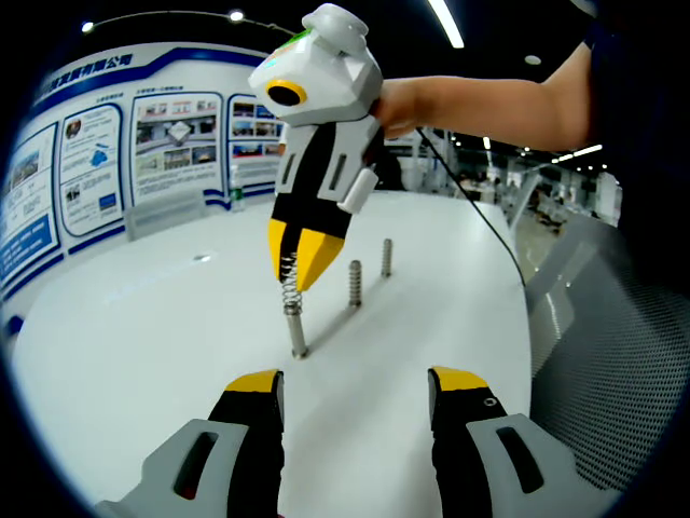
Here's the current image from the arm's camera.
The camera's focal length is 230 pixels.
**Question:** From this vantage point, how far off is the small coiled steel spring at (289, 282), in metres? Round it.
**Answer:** 0.17m or so.

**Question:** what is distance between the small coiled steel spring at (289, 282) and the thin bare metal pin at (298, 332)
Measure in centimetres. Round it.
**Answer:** Approximately 5cm.

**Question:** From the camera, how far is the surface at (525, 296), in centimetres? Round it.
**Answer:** Maybe 30cm.

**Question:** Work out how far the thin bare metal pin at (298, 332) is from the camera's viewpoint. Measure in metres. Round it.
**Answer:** Looks like 0.18m.

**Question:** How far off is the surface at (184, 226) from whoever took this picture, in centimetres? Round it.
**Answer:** The surface at (184, 226) sits about 78cm away.

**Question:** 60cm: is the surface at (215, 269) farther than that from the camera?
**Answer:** Nope.

